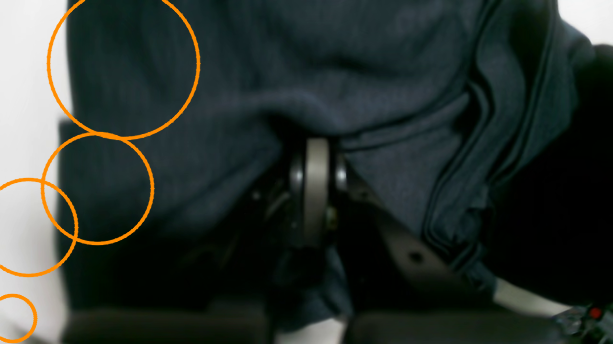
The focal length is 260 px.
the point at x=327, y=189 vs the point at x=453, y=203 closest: the point at x=327, y=189
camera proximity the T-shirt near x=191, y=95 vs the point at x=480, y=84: the T-shirt near x=191, y=95
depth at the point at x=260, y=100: 10 centimeters
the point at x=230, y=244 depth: 7 centimeters
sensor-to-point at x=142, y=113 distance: 9 centimeters
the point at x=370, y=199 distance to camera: 8 centimeters
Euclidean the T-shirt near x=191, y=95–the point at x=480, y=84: 13 centimeters
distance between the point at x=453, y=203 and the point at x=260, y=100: 11 centimeters
